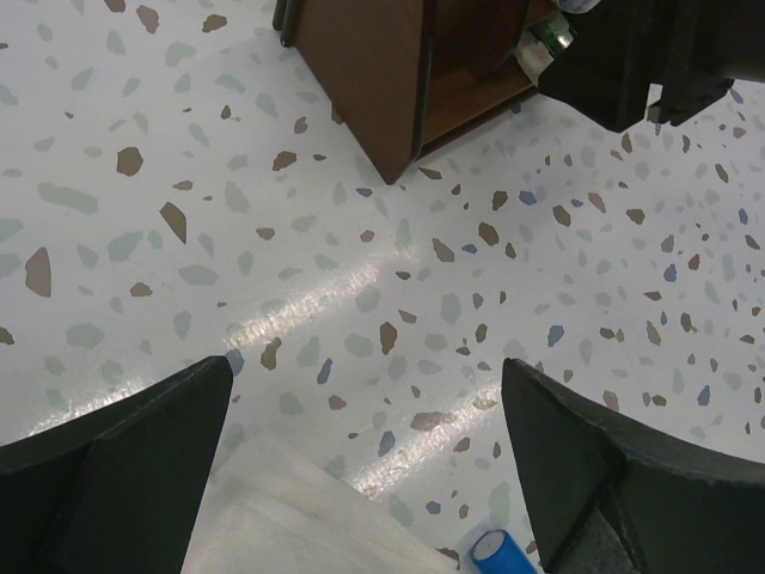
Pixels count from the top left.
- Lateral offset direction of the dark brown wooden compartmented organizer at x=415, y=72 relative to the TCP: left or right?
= right
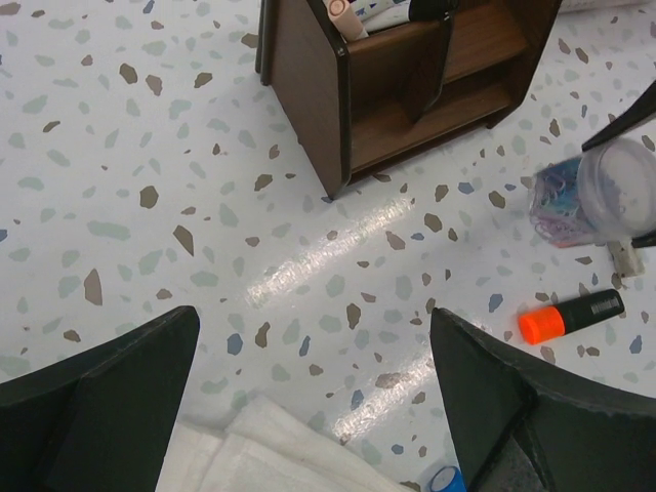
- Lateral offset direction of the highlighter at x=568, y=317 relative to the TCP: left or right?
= right
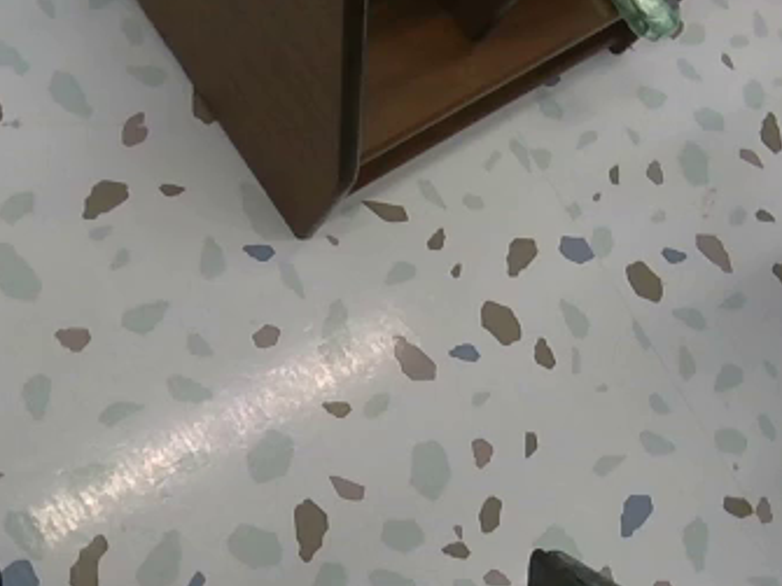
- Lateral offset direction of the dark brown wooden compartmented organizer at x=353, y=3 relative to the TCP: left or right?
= right
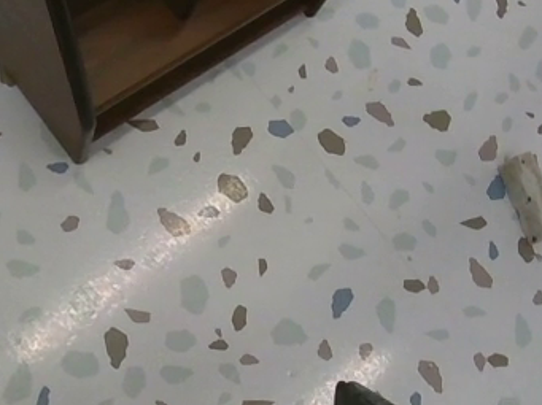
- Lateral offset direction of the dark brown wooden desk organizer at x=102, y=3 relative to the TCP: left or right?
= left
